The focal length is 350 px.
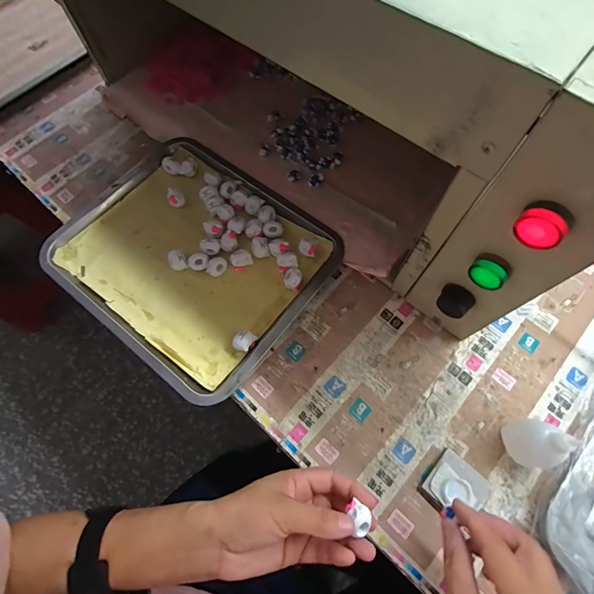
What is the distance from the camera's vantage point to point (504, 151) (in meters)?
0.211

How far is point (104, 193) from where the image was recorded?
48.3 centimetres

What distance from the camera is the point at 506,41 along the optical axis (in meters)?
0.180

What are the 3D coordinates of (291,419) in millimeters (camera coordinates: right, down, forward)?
(-6, 132, 380)

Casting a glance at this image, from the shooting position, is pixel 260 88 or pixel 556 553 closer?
pixel 556 553

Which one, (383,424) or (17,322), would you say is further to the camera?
(17,322)

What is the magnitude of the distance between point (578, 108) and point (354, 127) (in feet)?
1.236

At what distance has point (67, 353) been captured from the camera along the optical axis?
117.6 centimetres

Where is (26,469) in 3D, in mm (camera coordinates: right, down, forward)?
(-788, 503, 1029)

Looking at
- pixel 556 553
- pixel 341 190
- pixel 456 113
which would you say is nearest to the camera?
pixel 456 113

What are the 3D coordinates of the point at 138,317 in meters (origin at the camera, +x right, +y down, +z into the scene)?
(-0.192, 0.025, 0.427)

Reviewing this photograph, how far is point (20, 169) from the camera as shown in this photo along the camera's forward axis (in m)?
0.547

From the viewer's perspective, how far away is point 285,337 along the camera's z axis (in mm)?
414

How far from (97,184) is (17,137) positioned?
0.187 m

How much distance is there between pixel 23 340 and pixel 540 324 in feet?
4.673

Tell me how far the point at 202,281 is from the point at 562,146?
0.367 m

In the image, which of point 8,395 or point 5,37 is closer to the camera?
point 5,37

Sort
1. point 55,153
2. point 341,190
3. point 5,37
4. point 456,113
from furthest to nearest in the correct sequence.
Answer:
point 5,37 > point 55,153 > point 341,190 > point 456,113

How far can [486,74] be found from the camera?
7.38 inches

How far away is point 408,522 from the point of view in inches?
13.59

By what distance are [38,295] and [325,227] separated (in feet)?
3.803

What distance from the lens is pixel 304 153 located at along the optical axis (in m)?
0.493

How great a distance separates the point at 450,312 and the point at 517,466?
0.179 m
